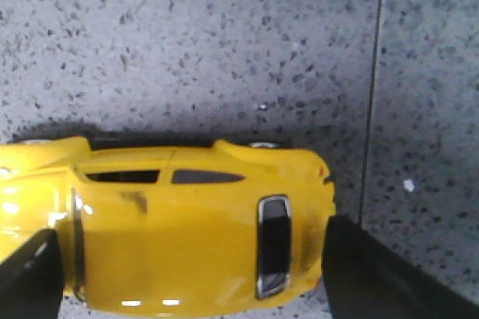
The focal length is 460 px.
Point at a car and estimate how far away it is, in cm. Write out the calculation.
Pixel: (170, 231)
Opposite edges: (154, 316), (157, 147)
Size in the image = √((157 − 154)² + (316 − 147)²) = 169 px
Actual size ≈ 4.3 cm
Depth = focal length × actual size ÷ size in the image = 460 × 4.3 ÷ 169 = 11.7 cm
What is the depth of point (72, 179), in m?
0.115
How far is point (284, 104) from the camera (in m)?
0.143
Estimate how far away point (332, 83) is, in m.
0.142
